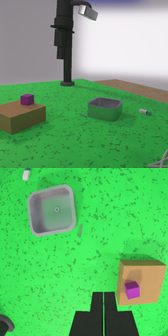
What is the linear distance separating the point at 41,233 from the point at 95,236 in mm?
131

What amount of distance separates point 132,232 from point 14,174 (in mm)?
376

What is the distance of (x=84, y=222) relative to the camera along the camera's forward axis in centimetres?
29.8

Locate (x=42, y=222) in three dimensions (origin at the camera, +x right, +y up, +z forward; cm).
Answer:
(-10.7, 7.3, 30.3)

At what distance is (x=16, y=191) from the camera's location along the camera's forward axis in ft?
0.948

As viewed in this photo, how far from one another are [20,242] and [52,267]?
116 mm

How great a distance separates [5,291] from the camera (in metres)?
0.372

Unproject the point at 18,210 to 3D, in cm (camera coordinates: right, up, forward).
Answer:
(-18.5, 11.3, 30.2)

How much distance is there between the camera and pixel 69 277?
0.337m

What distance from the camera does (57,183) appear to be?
27.8cm

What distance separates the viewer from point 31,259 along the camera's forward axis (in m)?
0.333

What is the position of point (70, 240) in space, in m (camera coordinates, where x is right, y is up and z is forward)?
(-0.033, 0.029, 0.312)

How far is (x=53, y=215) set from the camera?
29.7 centimetres

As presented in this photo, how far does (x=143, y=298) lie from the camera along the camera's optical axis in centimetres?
28.7

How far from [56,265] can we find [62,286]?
0.067 m

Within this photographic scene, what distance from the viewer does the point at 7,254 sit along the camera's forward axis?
33.6cm
